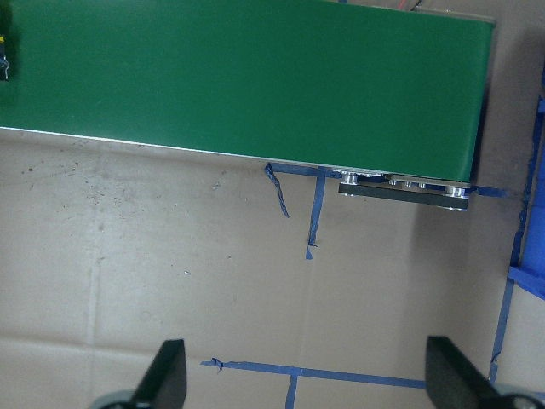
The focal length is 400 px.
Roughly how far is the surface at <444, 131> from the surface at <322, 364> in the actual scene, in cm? 29.5cm
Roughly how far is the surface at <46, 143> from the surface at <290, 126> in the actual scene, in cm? 27.9cm
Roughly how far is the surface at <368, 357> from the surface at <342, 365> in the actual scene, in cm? 3.2cm
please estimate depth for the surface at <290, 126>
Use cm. 37.2cm
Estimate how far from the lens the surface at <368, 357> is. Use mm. 470mm
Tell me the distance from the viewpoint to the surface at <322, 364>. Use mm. 471mm
